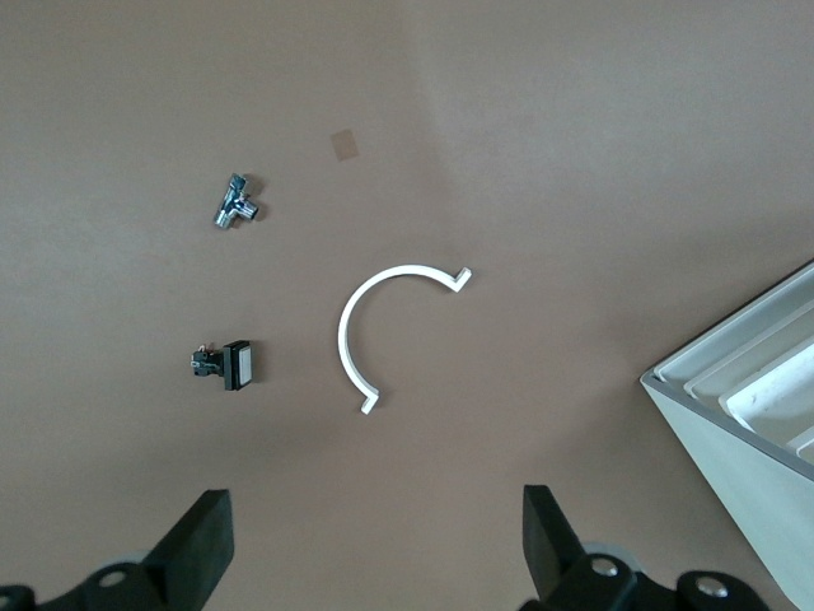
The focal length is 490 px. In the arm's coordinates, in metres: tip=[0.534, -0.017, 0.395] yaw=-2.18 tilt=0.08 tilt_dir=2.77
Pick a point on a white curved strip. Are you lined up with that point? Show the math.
White curved strip: at (455, 283)
Spot straight below the gripper: (395, 307)
Error right in the image ≈ 0.067 m
Error up in the image ≈ 0.028 m
Image right, in the arm's axes = (cos(yaw), sin(yaw)) = (cos(-2.18), sin(-2.18)) = (-0.572, -0.820)
Image up, in the arm's axes = (-sin(yaw), cos(yaw)) = (0.820, -0.572)
Move = error right · image right + error up · image up = 0.067 · (-0.572, -0.820) + 0.028 · (0.820, -0.572) = (-0.015, -0.071) m
Target = tip + move = (0.534, -0.017) + (-0.015, -0.071) = (0.519, -0.088) m
Distance to move = √((-0.015)² + (-0.071)²) = 0.073 m
Lined up (within 0.02 m)? 0.073 ≥ 0.02, so no
